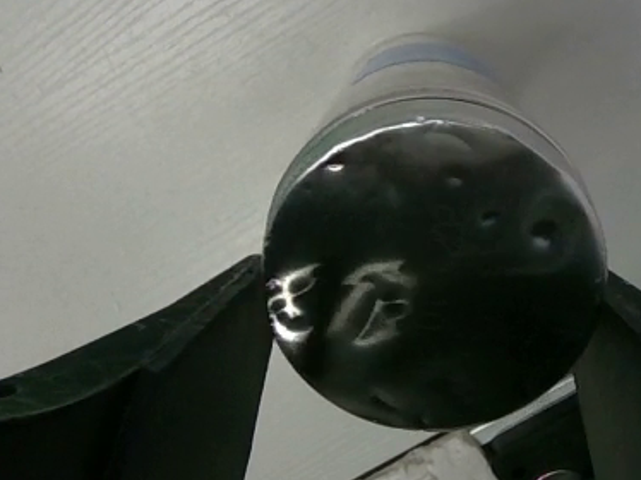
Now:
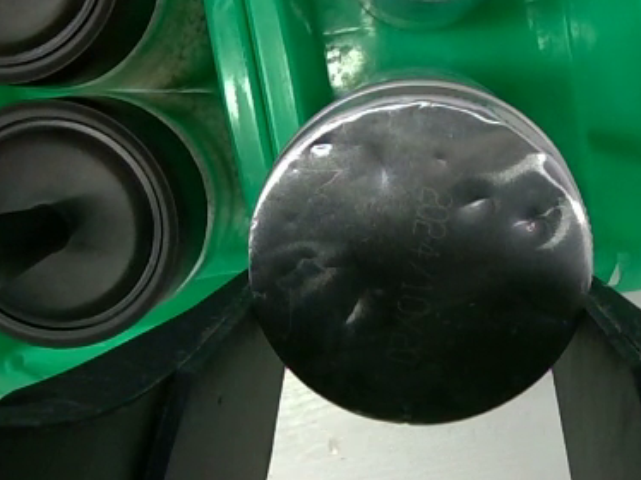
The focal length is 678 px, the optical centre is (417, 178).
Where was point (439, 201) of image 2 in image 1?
moved
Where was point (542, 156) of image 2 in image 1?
moved
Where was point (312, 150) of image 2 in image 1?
moved
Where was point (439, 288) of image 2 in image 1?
moved
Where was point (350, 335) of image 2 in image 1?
moved
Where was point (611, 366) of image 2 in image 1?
on the gripper
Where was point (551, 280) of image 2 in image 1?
moved
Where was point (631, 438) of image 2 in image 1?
on the gripper
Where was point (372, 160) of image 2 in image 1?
moved
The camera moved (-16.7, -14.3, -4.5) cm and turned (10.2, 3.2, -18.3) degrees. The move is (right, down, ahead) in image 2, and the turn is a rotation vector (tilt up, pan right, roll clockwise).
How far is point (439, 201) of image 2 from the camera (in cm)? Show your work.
Same point in image 1: it moved, so can't triangulate
Depth ≈ 10.8 cm
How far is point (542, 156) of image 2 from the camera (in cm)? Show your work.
Same point in image 1: it moved, so can't triangulate
Depth ≈ 10.7 cm
